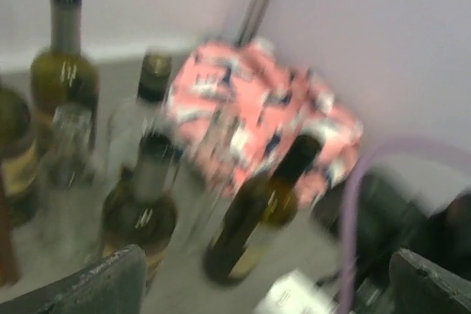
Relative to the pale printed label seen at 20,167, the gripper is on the right.
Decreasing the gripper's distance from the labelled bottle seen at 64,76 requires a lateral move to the left.
